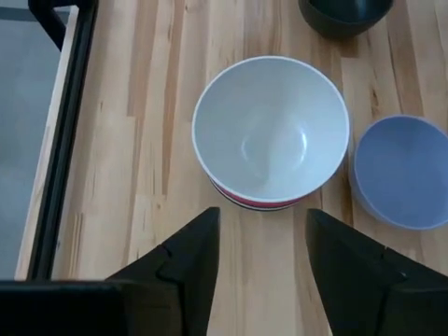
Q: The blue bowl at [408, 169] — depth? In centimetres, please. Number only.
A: 43.3
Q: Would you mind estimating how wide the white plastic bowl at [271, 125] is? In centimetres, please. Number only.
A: 15.0
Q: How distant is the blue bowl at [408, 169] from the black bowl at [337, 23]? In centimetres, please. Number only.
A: 23.5
